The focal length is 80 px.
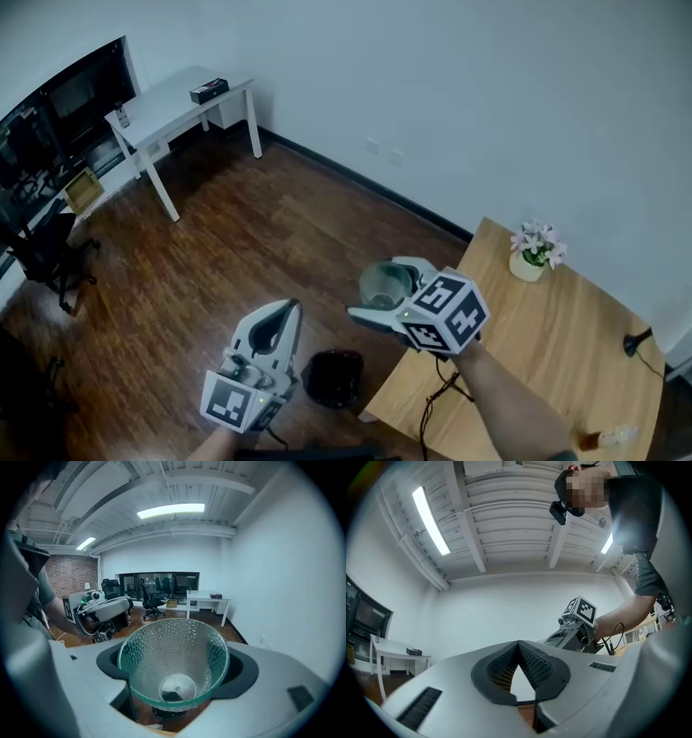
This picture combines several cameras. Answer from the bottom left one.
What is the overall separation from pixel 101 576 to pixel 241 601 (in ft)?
18.793

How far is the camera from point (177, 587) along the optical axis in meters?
3.294

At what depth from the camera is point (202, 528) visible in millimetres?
1529

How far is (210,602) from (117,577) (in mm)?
4177

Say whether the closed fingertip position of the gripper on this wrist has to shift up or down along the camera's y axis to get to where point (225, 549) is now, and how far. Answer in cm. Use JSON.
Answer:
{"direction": "up", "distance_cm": 145.5}

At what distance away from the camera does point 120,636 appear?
1.559 meters

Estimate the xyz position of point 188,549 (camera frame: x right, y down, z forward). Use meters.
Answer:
(0.520, -1.612, 2.465)

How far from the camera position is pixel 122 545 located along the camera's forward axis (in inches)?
112.86

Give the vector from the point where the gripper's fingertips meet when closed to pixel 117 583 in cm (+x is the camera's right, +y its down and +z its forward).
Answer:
(-145.2, -42.9, 184.3)

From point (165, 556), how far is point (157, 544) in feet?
1.803

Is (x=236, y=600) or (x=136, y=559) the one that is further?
(x=136, y=559)

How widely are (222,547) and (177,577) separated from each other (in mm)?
1858

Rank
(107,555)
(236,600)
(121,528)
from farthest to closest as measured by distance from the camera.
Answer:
(107,555)
(121,528)
(236,600)

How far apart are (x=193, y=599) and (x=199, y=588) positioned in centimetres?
114.8

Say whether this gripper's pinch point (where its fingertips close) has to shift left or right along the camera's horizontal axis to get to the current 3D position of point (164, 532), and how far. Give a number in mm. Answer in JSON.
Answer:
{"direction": "left", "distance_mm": 226}

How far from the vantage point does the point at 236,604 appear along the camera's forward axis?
67.39 inches

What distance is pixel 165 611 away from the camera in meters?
2.850

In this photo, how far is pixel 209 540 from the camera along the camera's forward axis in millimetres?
2210

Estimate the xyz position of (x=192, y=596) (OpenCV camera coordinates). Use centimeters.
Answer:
(45.5, -3.8, 188.4)

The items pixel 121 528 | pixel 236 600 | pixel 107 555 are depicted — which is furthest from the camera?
pixel 107 555

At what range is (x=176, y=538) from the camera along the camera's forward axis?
2.427 meters

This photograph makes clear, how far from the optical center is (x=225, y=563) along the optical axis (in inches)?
79.53

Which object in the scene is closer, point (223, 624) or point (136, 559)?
point (223, 624)

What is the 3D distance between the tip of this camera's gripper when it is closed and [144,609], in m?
3.153

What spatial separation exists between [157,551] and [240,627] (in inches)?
131.24

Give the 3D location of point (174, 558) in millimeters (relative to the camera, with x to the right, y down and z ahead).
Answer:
(76, -1357, 2662)

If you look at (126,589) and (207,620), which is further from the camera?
(126,589)
